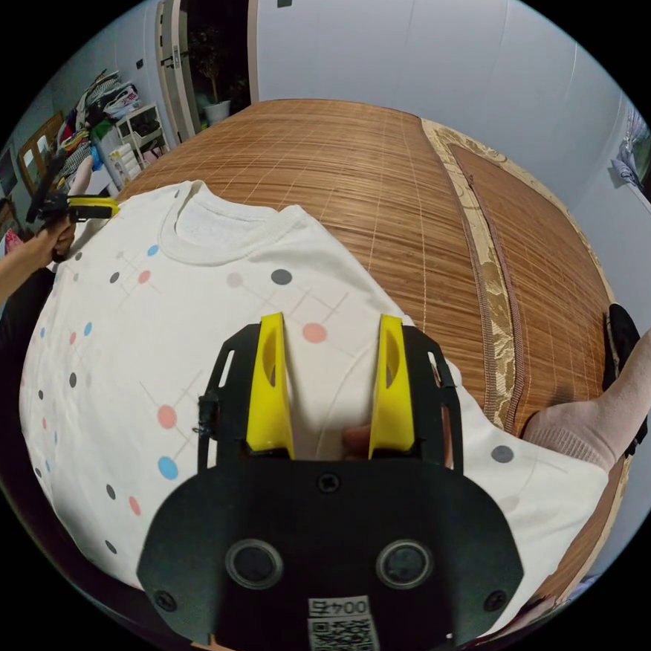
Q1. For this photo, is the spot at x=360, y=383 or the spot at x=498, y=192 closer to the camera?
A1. The spot at x=360, y=383.

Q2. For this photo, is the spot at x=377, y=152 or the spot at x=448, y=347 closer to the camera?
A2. The spot at x=448, y=347.

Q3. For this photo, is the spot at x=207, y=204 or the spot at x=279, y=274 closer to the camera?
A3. The spot at x=279, y=274.

